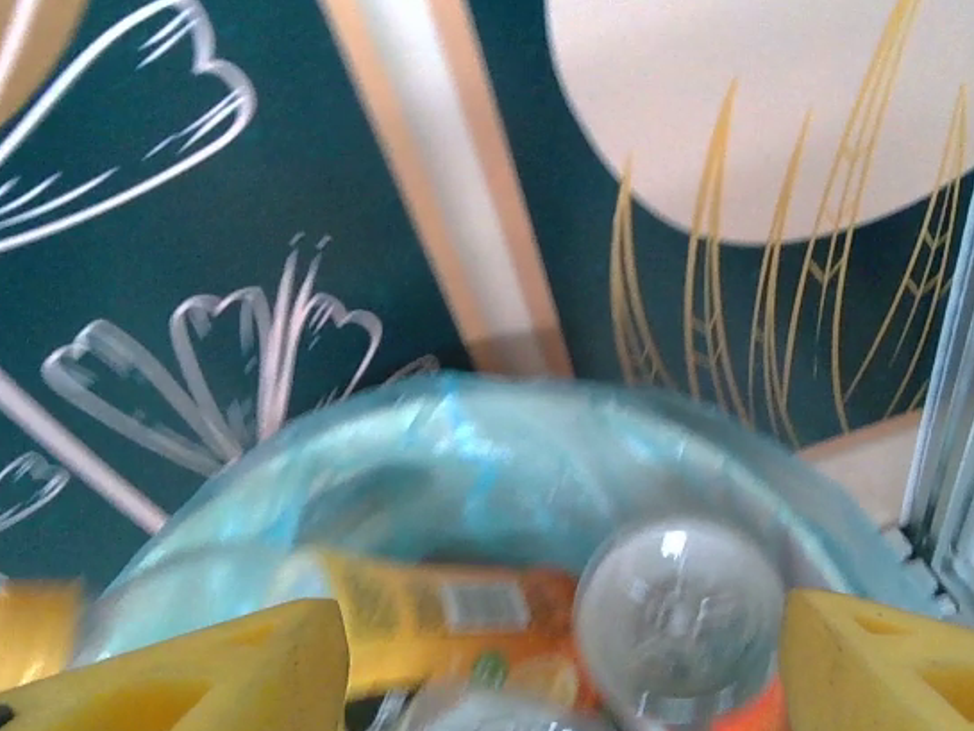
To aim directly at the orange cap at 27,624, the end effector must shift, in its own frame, down.
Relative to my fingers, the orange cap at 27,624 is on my left.
